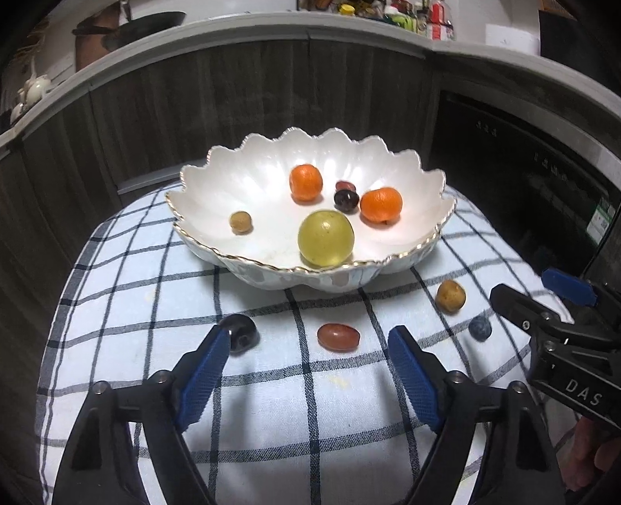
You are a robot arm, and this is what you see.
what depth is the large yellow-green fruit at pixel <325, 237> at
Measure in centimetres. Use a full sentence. The large yellow-green fruit at pixel <325, 237> appears at a camera distance of 18.6 centimetres.
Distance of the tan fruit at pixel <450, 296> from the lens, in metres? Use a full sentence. The range from the camera to the tan fruit at pixel <450, 296> is 0.167 metres.
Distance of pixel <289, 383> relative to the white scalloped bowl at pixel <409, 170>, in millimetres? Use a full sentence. The real-world distance between the white scalloped bowl at pixel <409, 170> and pixel <289, 383> is approximately 265 millimetres.
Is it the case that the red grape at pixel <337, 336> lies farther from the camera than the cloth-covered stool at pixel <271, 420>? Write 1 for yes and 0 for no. 1
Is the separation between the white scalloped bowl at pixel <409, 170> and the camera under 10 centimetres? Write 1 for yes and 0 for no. 0
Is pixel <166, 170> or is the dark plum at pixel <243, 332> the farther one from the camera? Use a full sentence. Given pixel <166, 170> and the dark plum at pixel <243, 332>, the farther one from the lens is pixel <166, 170>.
